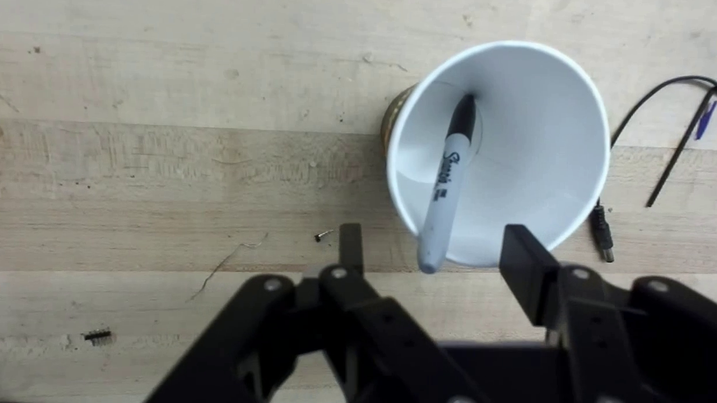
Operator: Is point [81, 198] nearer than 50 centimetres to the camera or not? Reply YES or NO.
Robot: YES
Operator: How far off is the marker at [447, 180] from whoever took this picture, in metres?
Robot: The depth is 0.182 metres.
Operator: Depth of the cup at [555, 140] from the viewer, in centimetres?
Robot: 19.0 centimetres.
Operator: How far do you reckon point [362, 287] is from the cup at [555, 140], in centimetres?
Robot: Around 12.4 centimetres.
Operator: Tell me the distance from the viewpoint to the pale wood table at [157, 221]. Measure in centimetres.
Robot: 26.4 centimetres from the camera.
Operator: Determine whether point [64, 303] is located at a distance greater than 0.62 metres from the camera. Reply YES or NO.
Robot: NO
